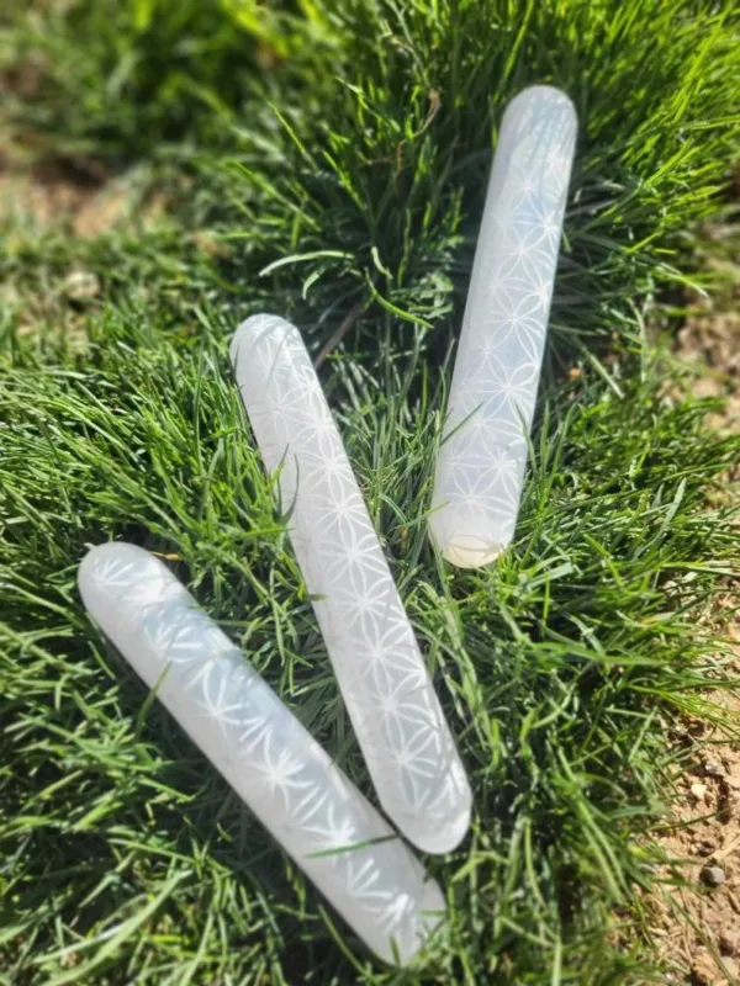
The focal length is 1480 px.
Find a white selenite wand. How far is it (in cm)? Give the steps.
Location: (350, 589)
Edge pixels: (254, 316), (443, 852)
Span in pixels = sqrt((443 - 254)^2 + (852 - 316)^2) = 568 px
Actual span: about 15.2 cm
Distance = focal length * actual span / span in pixels = 1480 * 15.2 / 568 = 39.6 cm
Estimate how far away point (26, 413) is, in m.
0.451
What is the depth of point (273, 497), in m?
0.418
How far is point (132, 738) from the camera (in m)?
0.404
